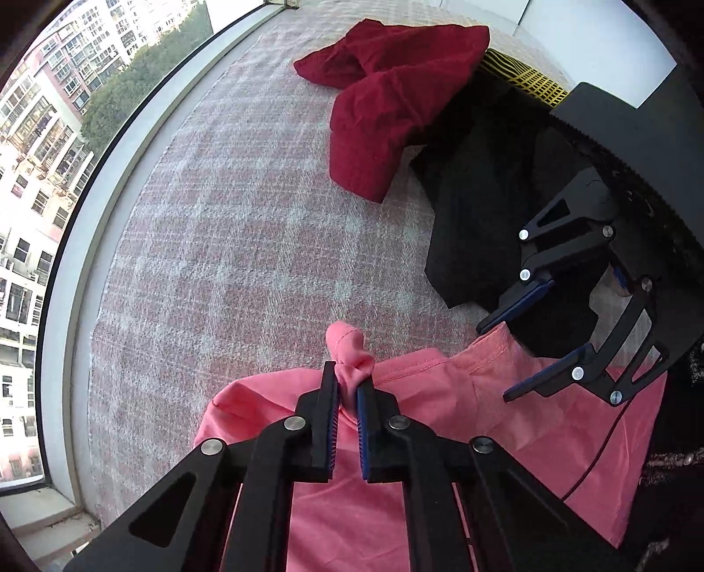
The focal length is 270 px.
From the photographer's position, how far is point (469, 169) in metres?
0.158

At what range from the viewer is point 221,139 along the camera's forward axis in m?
0.206

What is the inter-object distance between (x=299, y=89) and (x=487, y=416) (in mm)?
338

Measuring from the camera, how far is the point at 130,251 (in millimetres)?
177

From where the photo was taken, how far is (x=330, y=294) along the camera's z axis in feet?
0.581

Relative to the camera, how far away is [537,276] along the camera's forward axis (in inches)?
4.79

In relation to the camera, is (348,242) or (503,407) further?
(348,242)

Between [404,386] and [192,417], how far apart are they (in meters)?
0.145

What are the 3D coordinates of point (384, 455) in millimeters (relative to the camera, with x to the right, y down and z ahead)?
(10, 45, 67)

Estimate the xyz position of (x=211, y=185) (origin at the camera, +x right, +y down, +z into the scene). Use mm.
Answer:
(-116, -94, 193)

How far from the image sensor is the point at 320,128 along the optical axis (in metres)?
0.210

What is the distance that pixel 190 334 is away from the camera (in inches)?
6.55

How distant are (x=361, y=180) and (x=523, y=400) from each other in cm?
18.7

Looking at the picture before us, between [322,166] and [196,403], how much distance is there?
0.665ft

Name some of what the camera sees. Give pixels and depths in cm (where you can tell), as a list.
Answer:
- checked pink-and-white cover [247, 247]: 18.2 cm
- curved window [53, 145]
- dark red garment [396, 101]: 14.8 cm
- pink shirt [455, 400]

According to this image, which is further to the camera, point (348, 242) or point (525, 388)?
point (348, 242)

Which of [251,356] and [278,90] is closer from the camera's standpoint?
[251,356]

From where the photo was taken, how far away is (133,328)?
16.3 cm
